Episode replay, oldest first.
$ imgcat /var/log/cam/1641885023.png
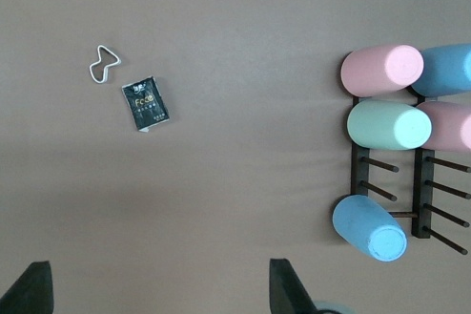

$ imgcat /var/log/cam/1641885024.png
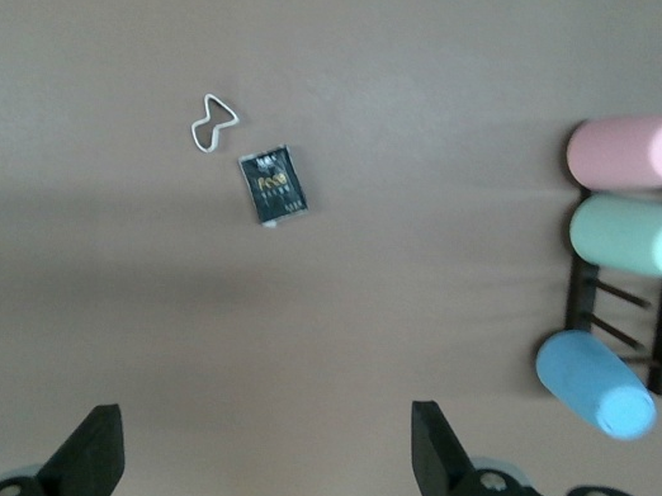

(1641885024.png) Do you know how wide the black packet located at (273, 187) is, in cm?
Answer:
5.2 centimetres
